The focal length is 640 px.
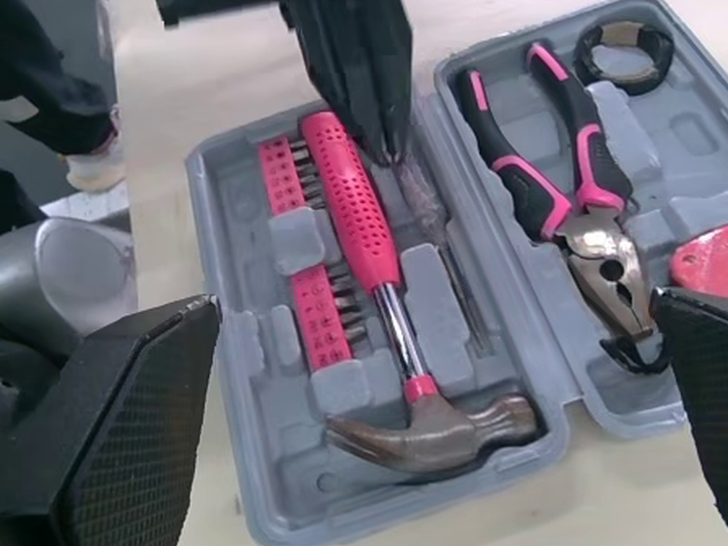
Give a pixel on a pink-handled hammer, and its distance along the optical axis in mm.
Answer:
(395, 337), 247 mm

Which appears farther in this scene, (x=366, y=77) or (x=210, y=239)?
(x=210, y=239)

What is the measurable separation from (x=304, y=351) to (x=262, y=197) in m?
0.083

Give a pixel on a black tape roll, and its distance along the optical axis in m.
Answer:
[615,49], 0.303 m

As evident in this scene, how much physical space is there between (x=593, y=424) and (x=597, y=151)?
11.4 cm

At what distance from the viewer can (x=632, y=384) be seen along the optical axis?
0.226 meters

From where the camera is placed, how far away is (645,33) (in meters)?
0.297

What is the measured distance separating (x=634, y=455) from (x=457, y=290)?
0.288 ft

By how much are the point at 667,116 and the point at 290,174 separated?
17.3cm

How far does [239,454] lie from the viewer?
23.9 centimetres

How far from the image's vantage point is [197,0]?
21.1 cm

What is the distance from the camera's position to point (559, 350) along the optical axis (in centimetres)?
23.2

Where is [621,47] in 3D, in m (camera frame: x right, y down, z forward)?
(0.127, -0.111, 0.305)

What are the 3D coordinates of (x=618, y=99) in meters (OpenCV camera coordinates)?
(0.115, -0.078, 0.281)

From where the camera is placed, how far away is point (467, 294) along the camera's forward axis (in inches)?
9.93

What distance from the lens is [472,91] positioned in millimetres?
296

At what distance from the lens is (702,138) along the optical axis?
0.876 ft

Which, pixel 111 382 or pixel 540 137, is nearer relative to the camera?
pixel 111 382

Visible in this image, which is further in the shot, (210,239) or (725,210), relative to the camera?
(210,239)
